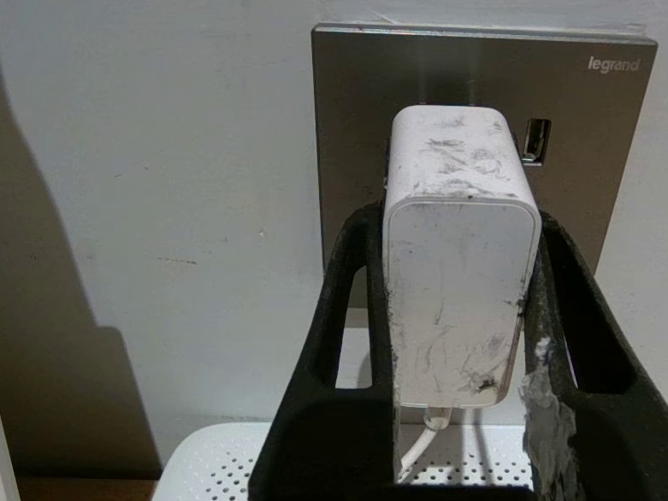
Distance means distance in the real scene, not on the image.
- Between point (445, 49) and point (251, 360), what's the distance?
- roughly 138 millimeters
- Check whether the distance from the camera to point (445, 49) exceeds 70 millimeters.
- yes
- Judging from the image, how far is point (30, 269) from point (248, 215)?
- roughly 81 millimeters
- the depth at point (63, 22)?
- roughly 165 millimeters
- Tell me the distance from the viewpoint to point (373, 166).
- roughly 162 millimeters
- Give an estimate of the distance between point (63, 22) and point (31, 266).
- roughly 85 millimeters
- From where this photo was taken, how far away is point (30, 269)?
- roughly 206 millimeters
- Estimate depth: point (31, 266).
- roughly 206 millimeters
